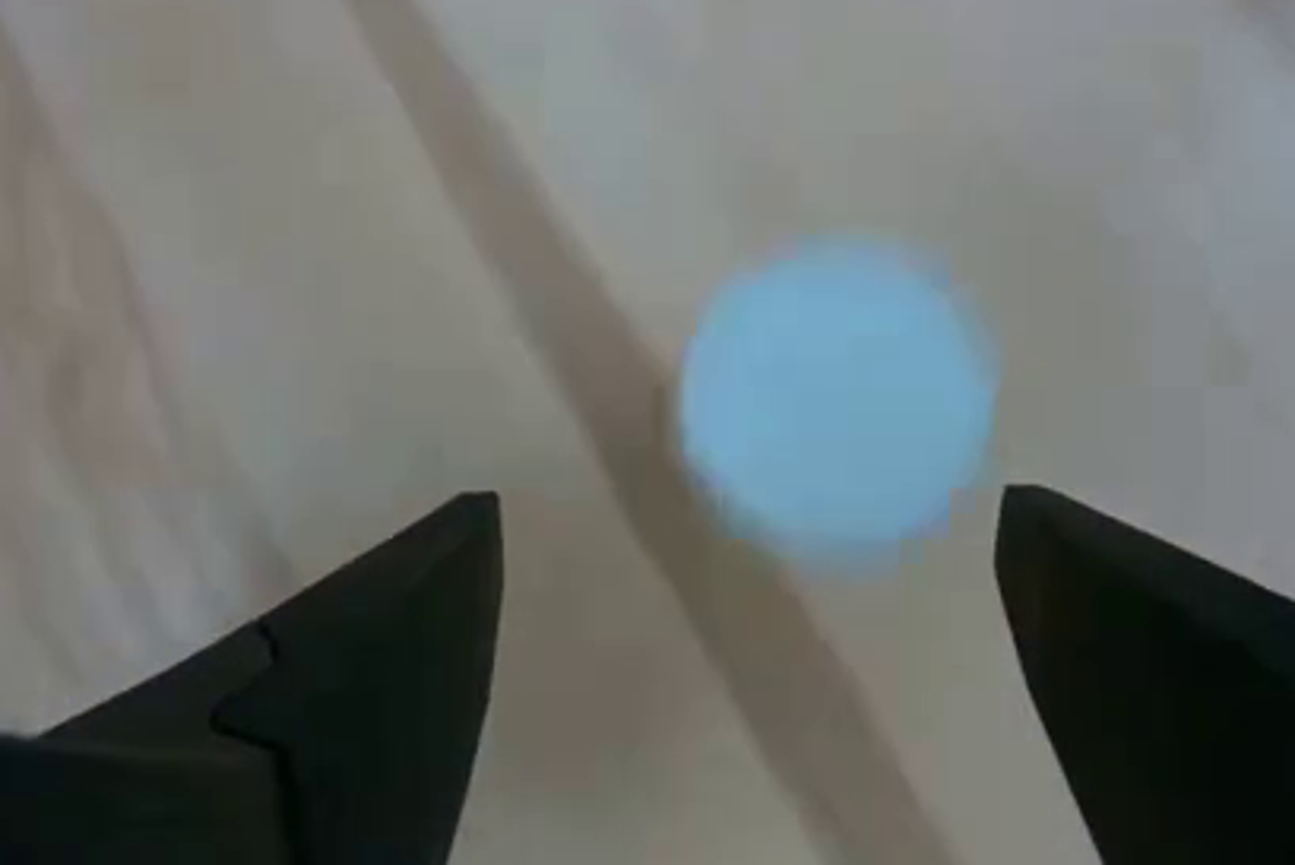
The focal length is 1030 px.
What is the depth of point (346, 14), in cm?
15.3
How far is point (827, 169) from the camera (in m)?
0.15
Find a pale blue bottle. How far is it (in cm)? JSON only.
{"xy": [837, 400], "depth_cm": 8.8}
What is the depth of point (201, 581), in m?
0.14
